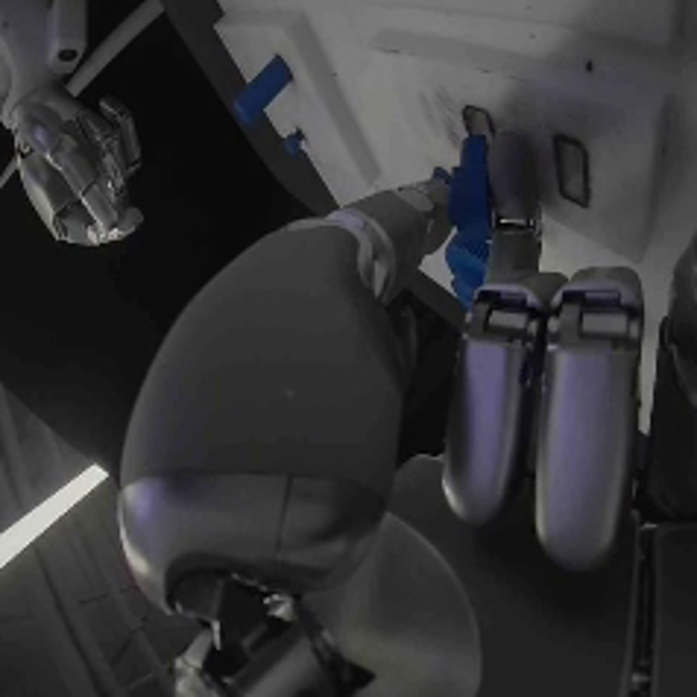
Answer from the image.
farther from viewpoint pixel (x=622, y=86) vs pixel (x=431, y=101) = pixel (x=431, y=101)
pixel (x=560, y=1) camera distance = 6.3 centimetres
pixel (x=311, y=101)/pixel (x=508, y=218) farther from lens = pixel (x=311, y=101)
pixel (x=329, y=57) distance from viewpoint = 18.7 centimetres
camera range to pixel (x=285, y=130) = 30.7 centimetres
